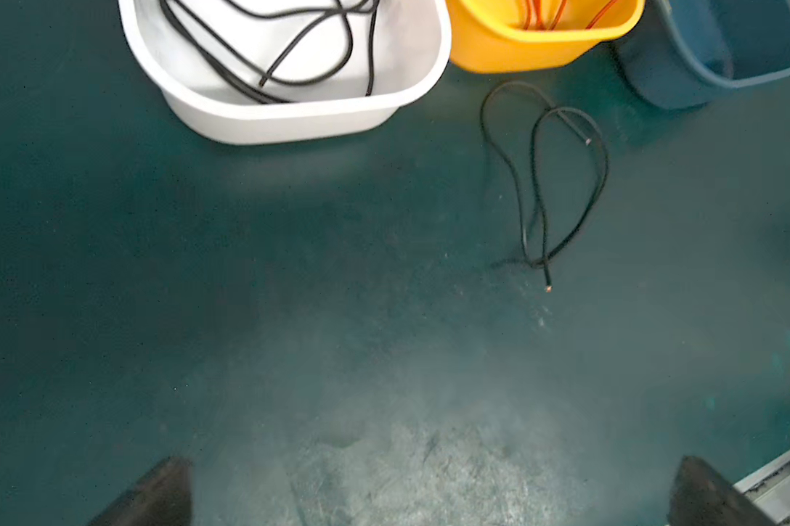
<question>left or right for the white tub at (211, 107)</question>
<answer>left</answer>
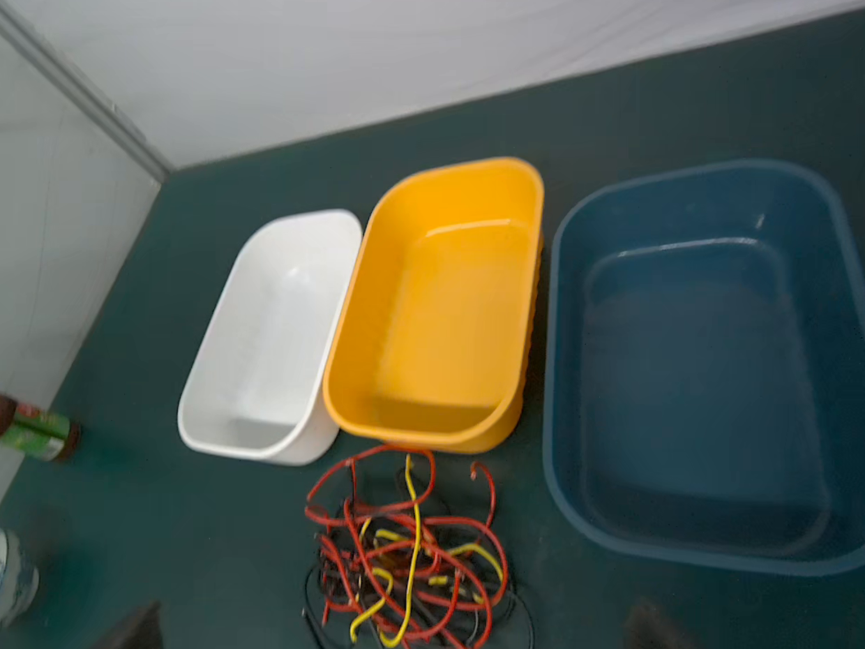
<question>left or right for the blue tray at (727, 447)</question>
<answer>right</answer>
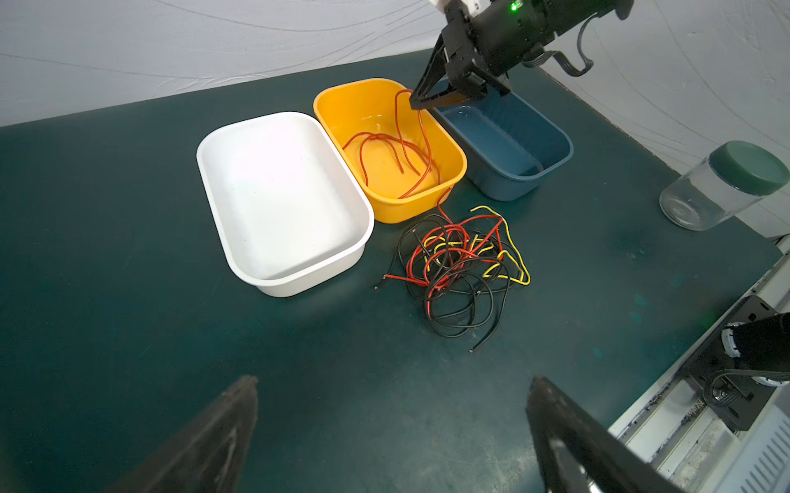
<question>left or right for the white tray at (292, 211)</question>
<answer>left</answer>
